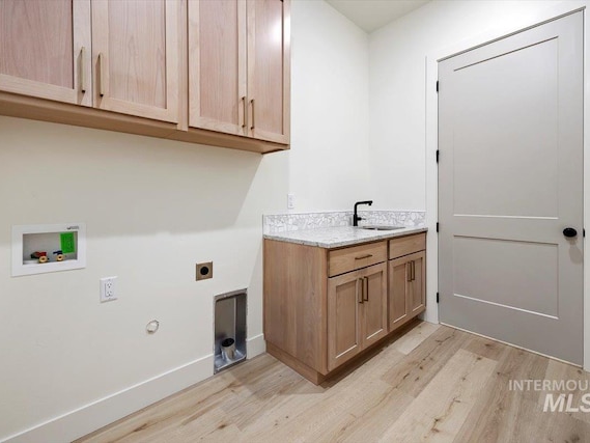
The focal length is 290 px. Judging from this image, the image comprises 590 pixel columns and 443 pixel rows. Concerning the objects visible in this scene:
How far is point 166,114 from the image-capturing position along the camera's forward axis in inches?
53.2

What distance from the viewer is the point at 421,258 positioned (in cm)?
251

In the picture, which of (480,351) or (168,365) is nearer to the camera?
(168,365)

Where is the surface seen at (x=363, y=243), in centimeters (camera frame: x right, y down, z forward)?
(45, 14, 188)

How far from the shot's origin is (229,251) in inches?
76.9

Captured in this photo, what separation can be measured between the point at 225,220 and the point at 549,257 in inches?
87.8

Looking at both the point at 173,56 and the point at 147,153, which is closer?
the point at 173,56

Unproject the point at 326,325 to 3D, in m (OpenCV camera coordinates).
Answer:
(0.18, 0.60, 1.68)

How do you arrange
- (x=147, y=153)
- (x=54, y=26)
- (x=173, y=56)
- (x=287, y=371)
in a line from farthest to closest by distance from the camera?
1. (x=287, y=371)
2. (x=147, y=153)
3. (x=173, y=56)
4. (x=54, y=26)

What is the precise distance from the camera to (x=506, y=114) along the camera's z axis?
2100mm

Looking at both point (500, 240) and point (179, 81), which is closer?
point (179, 81)

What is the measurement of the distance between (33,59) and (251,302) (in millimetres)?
1657

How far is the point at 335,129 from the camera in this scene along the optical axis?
2.64 meters

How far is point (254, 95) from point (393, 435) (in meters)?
1.89

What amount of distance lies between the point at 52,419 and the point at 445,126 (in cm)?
311

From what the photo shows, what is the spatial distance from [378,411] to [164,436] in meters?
1.07

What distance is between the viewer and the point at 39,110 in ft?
3.75

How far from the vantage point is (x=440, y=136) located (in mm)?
2451

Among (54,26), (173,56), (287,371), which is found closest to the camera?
(54,26)

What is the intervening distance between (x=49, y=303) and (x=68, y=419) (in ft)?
1.83

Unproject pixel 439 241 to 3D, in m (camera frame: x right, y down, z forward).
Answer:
(1.27, 0.17, 2.50)

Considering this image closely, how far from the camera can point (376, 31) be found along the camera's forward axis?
2.90 meters

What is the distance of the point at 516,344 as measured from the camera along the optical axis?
210 centimetres
